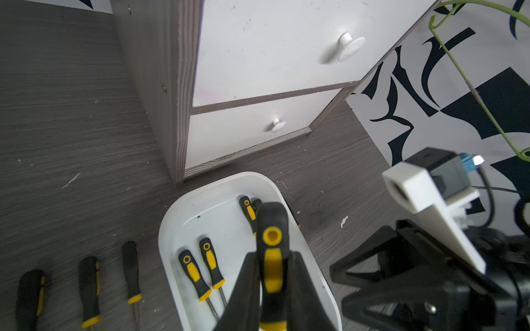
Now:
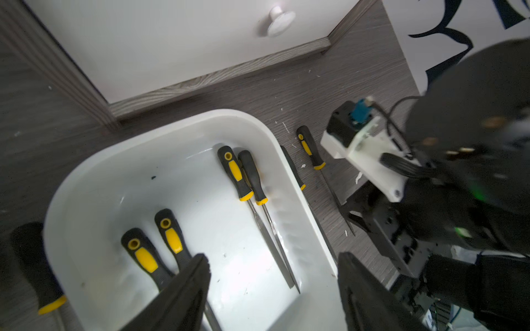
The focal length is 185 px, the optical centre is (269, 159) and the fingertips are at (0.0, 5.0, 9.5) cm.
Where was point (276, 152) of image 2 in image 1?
[280, 201]
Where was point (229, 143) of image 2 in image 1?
[247, 194]
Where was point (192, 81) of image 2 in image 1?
[226, 156]
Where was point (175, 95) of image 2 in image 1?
[216, 164]
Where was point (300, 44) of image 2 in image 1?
[291, 132]
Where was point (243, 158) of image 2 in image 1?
[256, 204]
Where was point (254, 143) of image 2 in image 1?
[264, 194]
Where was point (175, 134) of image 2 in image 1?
[215, 188]
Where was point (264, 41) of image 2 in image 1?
[269, 134]
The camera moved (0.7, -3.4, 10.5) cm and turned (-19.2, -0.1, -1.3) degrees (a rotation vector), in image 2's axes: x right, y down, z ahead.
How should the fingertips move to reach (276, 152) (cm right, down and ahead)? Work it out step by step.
Same point in image 1: (280, 201)
Lens distortion: small, but non-square pixels can throw off triangulation
Depth ~ 16.9 cm
Right of the camera = (x - centre x) * depth / focal length = (276 - 269) * 16.9 / 185 = 0.6 cm
Down from the camera = (y - centre y) * depth / focal length = (152 - 159) * 16.9 / 185 = -0.6 cm
From the fingertips = (right, down, depth) - fingertips = (0.6, -0.6, 16.9) - (0.0, 5.0, 9.5) = (0.6, -5.6, 7.4) cm
Would closing now pinch that exact spot? no
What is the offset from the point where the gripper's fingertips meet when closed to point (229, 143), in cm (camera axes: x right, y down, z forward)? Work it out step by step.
Same point in image 1: (247, 194)
Lens distortion: small
With the camera's turn undone = (247, 194) rotated by (19.2, 0.1, 1.3) degrees = (247, 131)
Shift in x = 247 - 229 = 18 px
Pixels from centre = 247 - 269 = -22 px
Depth = (focal length * move right - pixels from centre * move ahead) / shift = (185 * 0.7 - (-22) * 10.5) / 18 = (129.5 - (-231)) / 18 = 360.5 / 18 = 20.0 cm
Right of the camera = (x - centre x) * depth / focal length = (229 - 269) * 20.0 / 185 = -4.3 cm
Down from the camera = (y - centre y) * depth / focal length = (143 - 159) * 20.0 / 185 = -1.7 cm
From the fingertips = (right, down, depth) - fingertips = (-4.3, -1.7, 20.0) - (0.0, 5.0, 9.5) = (-4.3, -6.7, 10.5) cm
Would closing now pinch that exact spot? no
